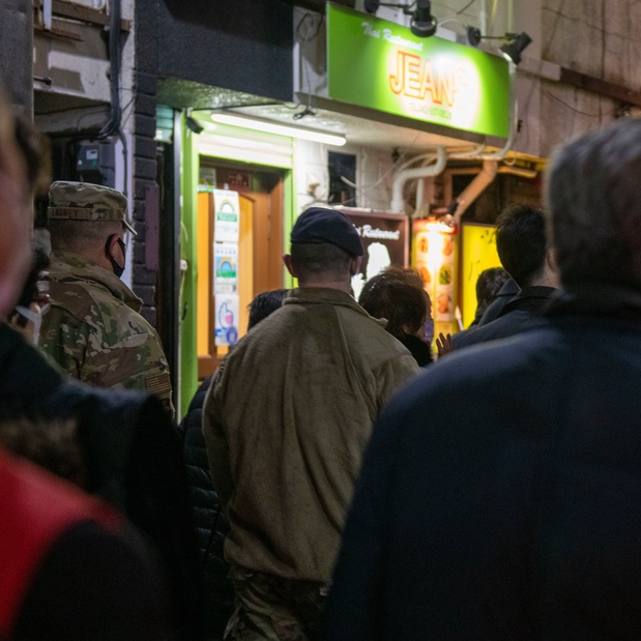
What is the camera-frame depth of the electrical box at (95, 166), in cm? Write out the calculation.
Opposite edges: (95, 141), (96, 184)
Real size parallel to the image plane ≈ 28.0 cm
Apparent size = √((96 − 95)² + (184 − 141)²) = 43 px
Focal length ≈ 1200 px
Distance from the camera = focal length × real size ÷ apparent size = 1200 × 28.0 ÷ 43 = 781.4 cm
